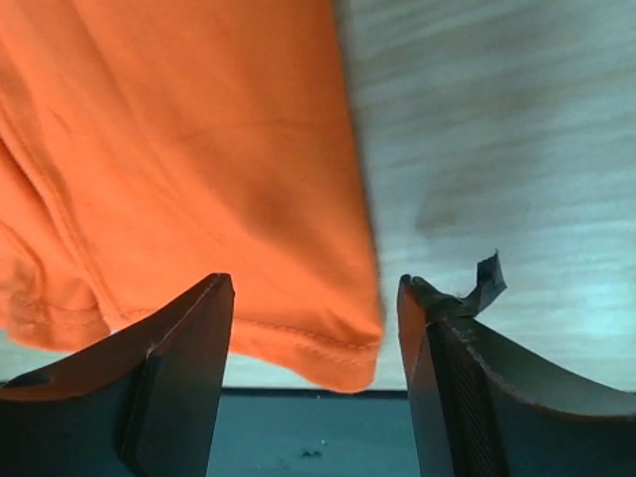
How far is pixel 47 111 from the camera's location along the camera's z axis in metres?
0.164

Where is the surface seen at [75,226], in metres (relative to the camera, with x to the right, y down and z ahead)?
(-0.088, -0.005, 0.194)

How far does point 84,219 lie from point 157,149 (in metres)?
0.053

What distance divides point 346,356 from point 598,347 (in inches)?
3.14

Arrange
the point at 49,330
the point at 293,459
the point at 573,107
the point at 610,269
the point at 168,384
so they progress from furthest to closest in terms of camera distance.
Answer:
1. the point at 293,459
2. the point at 49,330
3. the point at 610,269
4. the point at 573,107
5. the point at 168,384

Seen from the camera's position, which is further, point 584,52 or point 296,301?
point 296,301

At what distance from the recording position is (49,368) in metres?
0.081

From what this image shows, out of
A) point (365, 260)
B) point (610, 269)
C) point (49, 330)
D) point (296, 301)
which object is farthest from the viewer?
point (49, 330)

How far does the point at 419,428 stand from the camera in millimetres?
126

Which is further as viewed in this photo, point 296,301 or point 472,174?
point 296,301

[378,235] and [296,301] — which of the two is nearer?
[378,235]

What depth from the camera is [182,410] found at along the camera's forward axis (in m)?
0.099

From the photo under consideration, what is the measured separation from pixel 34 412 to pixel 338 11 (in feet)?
0.319

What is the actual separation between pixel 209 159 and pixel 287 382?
11.6 centimetres

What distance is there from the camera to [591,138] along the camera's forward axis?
0.116 meters

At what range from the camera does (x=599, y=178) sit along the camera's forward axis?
0.122 m

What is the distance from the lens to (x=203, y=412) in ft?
0.379

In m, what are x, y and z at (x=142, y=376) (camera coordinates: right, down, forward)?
(-0.026, 0.020, 0.080)

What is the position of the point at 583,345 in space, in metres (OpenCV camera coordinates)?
(0.080, 0.032, 0.160)

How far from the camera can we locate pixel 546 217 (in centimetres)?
13.4

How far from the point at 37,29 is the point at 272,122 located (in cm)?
7.0

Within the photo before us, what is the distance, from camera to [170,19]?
13.0 cm

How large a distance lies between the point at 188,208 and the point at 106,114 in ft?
0.120
